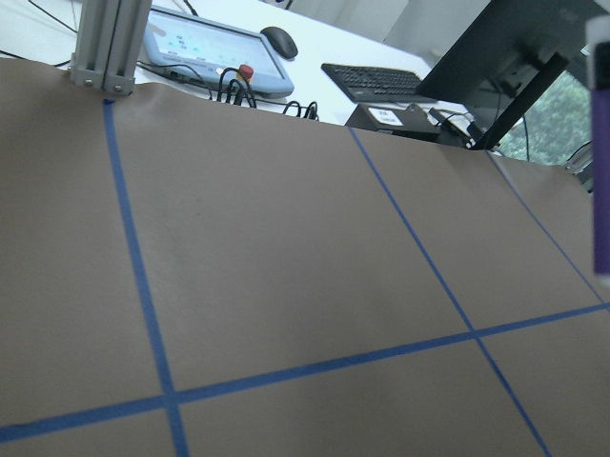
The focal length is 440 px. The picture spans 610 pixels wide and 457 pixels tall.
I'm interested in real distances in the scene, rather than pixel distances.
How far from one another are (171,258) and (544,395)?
1.522 ft

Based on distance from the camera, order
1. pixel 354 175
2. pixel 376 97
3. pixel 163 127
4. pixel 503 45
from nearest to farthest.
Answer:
1. pixel 163 127
2. pixel 354 175
3. pixel 503 45
4. pixel 376 97

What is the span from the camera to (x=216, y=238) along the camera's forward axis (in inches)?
17.95

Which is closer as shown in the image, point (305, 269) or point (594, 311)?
point (305, 269)

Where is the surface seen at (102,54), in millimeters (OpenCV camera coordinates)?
(-218, -189, 475)

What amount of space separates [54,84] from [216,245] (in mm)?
253

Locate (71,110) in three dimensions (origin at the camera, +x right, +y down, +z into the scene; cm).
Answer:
(-24.8, -12.7, 46.8)

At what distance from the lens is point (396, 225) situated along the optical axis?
598mm

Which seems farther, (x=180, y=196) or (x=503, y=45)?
(x=503, y=45)

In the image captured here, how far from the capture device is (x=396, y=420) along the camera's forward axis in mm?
424

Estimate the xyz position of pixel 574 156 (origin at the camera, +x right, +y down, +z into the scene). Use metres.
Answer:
(0.601, -0.165, 0.986)

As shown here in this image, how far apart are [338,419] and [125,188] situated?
0.990 ft

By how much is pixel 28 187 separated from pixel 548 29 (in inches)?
36.12

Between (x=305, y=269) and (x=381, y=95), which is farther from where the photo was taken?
(x=381, y=95)

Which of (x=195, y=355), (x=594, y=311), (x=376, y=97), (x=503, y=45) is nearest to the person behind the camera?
(x=195, y=355)

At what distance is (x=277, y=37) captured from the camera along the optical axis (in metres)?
0.918

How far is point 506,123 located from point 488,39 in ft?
0.763

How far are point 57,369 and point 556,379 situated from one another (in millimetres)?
557

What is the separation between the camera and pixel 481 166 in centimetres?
80.7

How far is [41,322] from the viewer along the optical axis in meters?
0.338

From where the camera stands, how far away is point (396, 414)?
428 millimetres

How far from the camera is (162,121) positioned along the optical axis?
0.519m

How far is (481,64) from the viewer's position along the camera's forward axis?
852 millimetres
